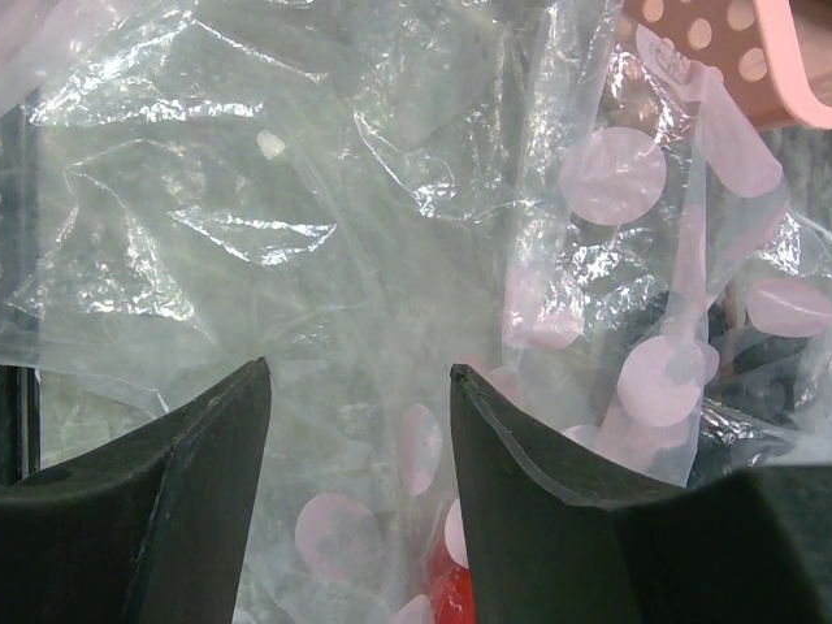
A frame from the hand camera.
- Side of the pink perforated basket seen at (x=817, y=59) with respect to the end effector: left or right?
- Looks like right.
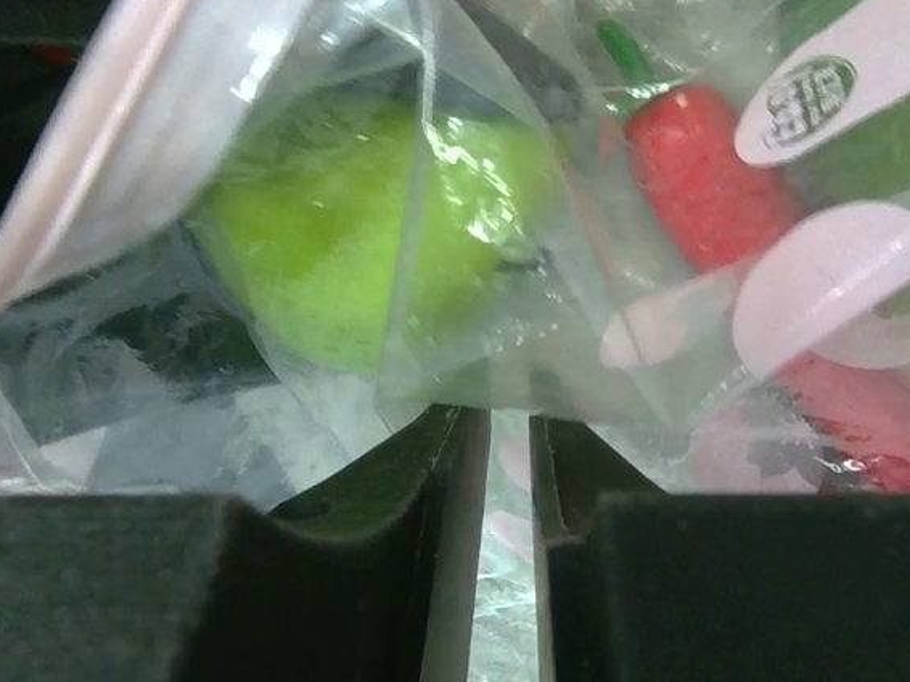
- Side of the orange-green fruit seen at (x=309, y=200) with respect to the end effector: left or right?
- Looks like left.
